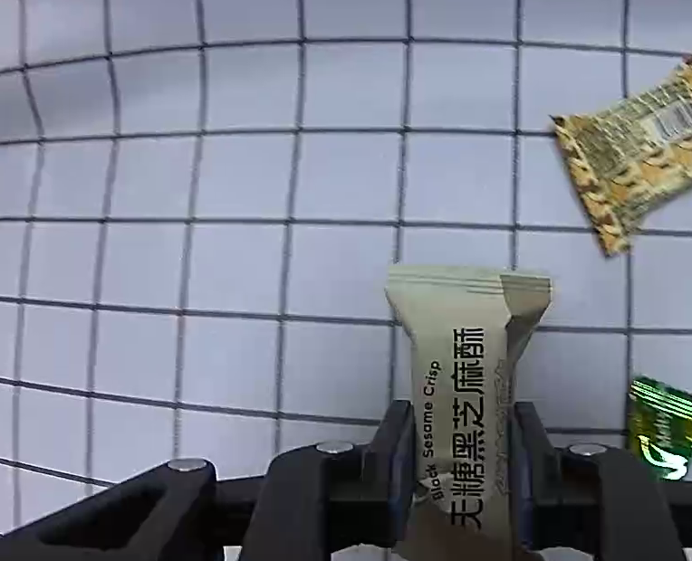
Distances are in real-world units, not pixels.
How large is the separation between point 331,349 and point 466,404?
10.0 centimetres

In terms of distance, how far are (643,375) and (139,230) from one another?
0.635ft

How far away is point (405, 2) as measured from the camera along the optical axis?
0.232 m

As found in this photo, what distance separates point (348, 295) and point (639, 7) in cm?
15.0

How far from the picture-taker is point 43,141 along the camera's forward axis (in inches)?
10.77

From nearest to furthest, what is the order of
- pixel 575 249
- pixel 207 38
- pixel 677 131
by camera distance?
pixel 677 131 → pixel 575 249 → pixel 207 38

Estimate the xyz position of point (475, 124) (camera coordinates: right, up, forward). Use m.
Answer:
(0.045, 0.056, 0.235)

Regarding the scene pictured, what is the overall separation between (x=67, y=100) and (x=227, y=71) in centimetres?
7.3

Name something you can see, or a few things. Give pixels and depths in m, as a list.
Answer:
- small green candy (669, 426): 0.197 m
- checked cloth (99, 177): 0.265 m
- beige black sesame crisp packet (466, 385): 0.142 m
- tan patterned snack packet (658, 147): 0.201 m

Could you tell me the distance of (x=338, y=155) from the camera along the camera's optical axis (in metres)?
0.244

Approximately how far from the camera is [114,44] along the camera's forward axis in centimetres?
25.0

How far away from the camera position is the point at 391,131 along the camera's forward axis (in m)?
0.241

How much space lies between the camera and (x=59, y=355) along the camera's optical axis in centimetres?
25.9

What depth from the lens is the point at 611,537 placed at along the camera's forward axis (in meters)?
0.072

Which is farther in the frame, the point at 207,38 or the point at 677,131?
the point at 207,38

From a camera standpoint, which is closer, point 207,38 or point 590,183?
point 590,183

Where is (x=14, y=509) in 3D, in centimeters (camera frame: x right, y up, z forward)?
(-14.6, -9.7, 25.6)

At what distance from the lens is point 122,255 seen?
0.847 feet
